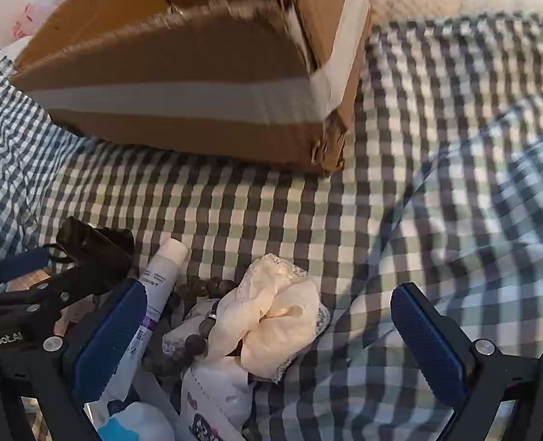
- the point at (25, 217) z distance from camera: 0.27 meters
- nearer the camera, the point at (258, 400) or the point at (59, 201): the point at (258, 400)
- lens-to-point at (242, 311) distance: 0.17 meters
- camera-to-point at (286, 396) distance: 0.17 meters
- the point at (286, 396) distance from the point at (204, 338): 0.07 meters
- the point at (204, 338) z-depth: 0.17 meters
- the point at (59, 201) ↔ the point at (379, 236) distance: 0.31 meters
